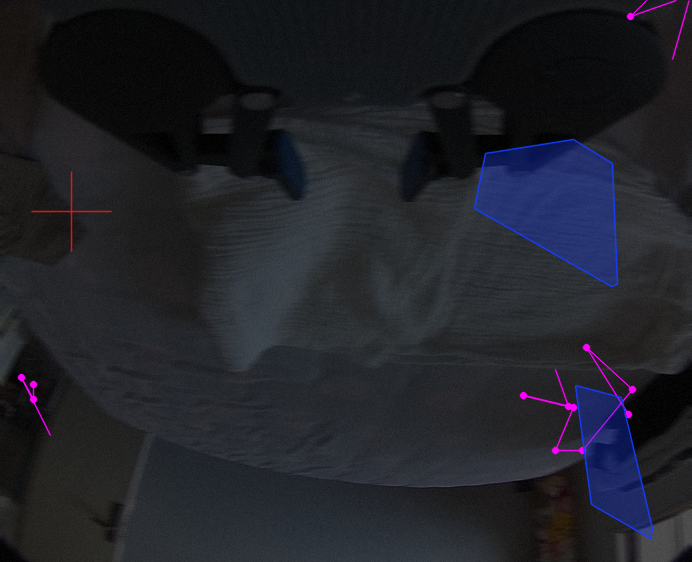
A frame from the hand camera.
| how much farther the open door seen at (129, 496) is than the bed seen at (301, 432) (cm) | 48.7 |
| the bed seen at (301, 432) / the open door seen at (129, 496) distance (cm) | 142.2 |
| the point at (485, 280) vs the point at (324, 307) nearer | point at (485, 280) |
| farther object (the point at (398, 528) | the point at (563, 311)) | point at (398, 528) |
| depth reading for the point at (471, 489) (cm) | 148.7 |
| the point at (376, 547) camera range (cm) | 120.5 |
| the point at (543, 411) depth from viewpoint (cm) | 44.3 |
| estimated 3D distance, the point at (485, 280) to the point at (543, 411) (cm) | 36.5 |
